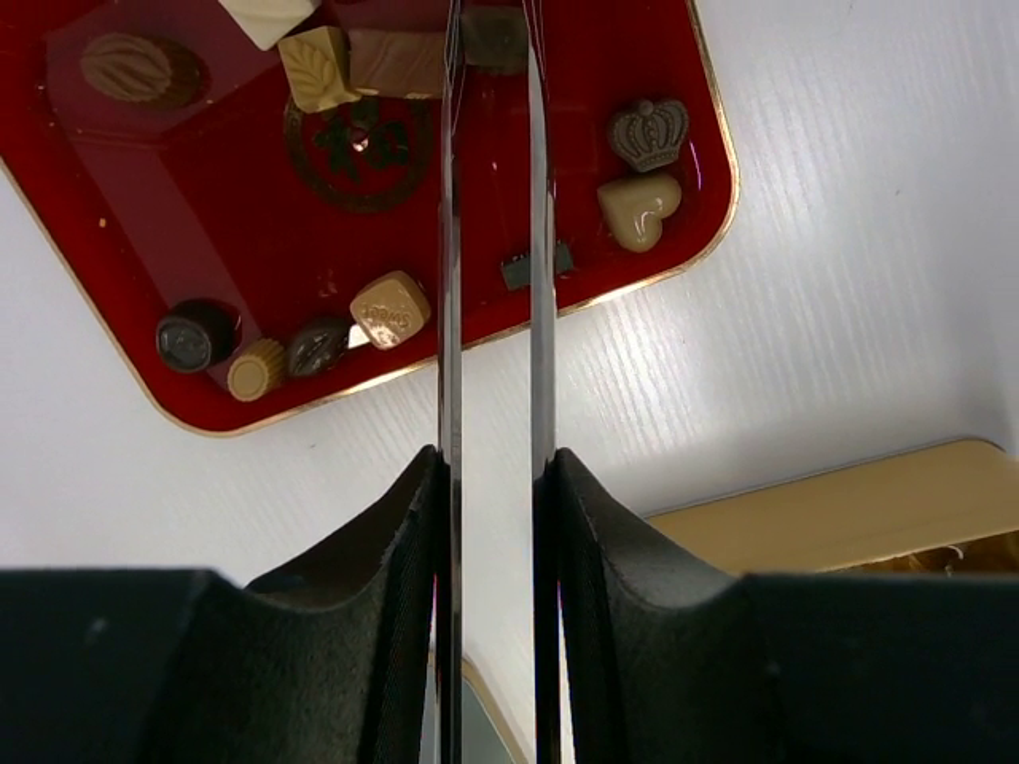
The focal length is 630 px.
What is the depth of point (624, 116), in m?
0.203
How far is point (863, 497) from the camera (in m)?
0.243
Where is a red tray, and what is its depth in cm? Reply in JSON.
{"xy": [164, 207], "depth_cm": 24.2}
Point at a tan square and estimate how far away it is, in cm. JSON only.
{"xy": [390, 309], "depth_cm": 23.7}
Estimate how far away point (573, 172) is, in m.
0.225
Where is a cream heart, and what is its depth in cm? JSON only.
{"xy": [639, 202], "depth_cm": 21.7}
